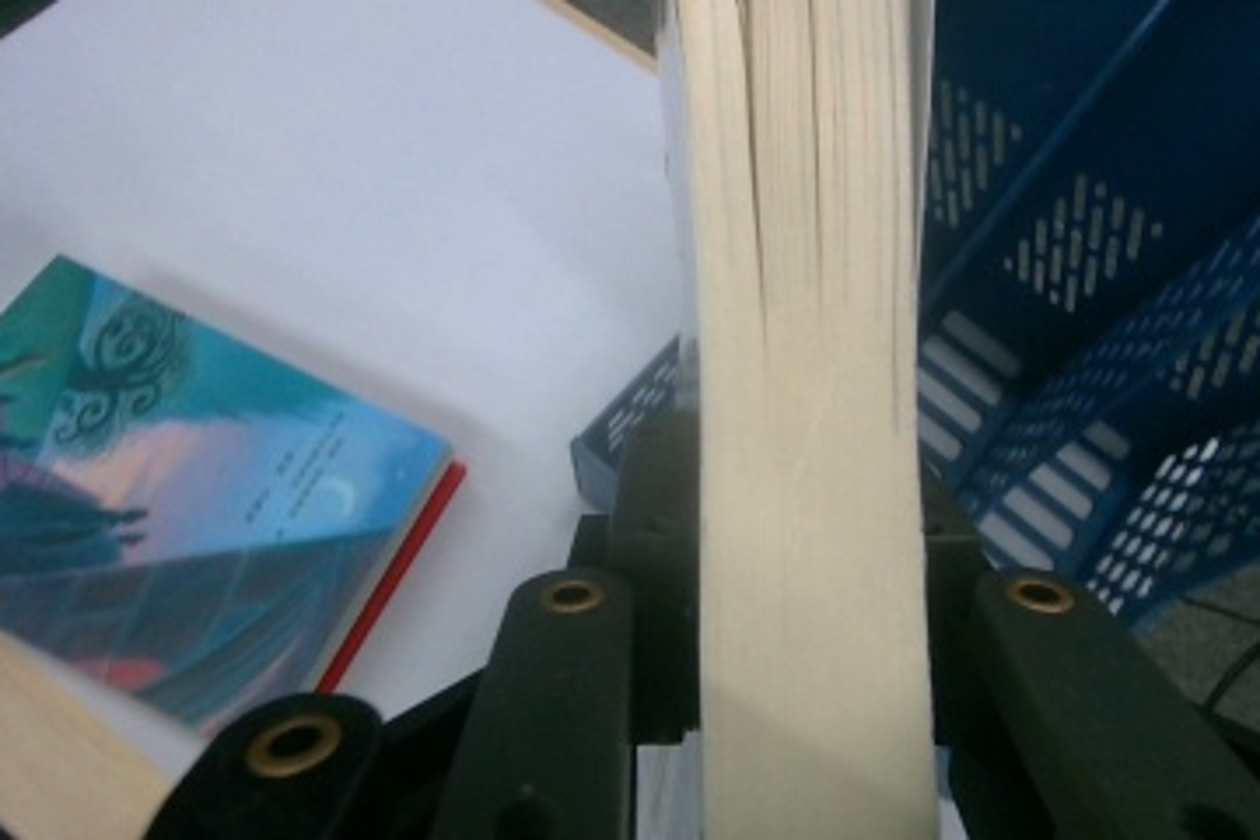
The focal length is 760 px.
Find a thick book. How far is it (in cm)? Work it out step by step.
Location: (197, 502)
Edge pixels: (81, 669), (244, 344)
Size in pixels = sqrt((244 - 81)^2 + (669 - 344)^2) = 364 px
Physical size ≈ 16.8 cm
Depth = focal length * physical size / size in pixels = 760 * 16.8 / 364 = 35.1 cm
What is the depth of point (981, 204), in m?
0.421
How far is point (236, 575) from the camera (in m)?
0.360
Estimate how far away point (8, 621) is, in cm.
34.7
